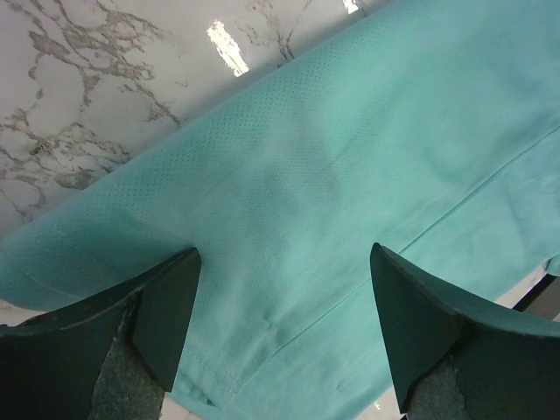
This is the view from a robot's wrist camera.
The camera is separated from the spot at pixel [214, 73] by 123 mm.
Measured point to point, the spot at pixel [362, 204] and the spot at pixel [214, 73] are 105 mm apart.
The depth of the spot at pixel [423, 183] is 208 mm.
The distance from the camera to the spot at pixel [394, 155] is 185 mm.
